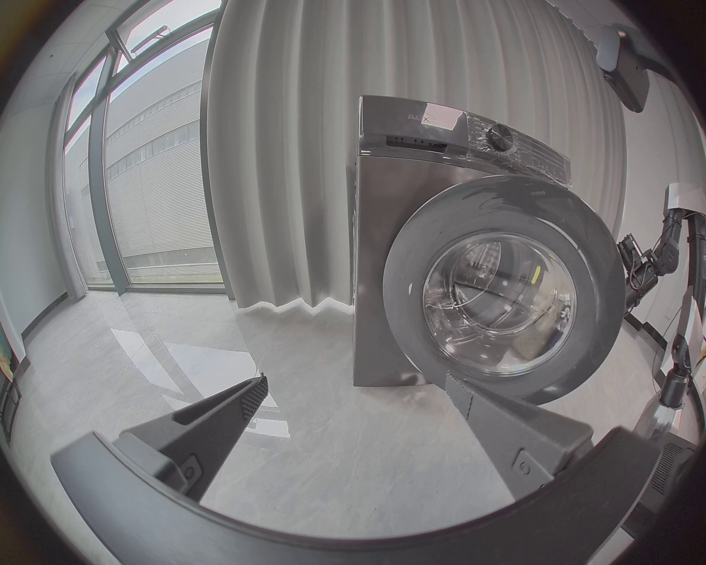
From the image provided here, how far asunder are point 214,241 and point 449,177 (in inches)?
46.66

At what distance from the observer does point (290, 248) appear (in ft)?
3.171

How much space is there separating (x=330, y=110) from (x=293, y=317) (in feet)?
3.427

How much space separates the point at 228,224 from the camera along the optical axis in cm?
84.0

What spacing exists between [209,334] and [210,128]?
1030 mm

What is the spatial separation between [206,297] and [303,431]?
3.927ft

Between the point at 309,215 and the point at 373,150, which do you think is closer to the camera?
the point at 373,150

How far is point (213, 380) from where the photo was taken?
0.633 m

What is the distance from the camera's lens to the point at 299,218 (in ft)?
2.809

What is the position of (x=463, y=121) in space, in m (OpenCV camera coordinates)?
(0.221, -0.320, 0.276)

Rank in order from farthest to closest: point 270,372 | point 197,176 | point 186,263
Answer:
point 186,263 → point 197,176 → point 270,372

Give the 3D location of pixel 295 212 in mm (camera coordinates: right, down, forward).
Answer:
(-270, -326, 854)

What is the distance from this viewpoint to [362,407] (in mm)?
595

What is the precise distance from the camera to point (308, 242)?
2.972 ft

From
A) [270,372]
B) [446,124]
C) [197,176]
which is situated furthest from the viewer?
[197,176]

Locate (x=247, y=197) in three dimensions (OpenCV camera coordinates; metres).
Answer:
(-0.506, -0.405, 0.804)

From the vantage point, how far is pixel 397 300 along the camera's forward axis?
0.429m

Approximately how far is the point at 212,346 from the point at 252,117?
1.088 m

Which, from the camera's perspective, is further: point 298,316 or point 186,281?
point 186,281

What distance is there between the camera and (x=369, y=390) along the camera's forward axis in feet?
2.158

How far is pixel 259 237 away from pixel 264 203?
169mm

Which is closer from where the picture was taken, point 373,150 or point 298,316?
point 373,150

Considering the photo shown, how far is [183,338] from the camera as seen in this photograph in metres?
0.819
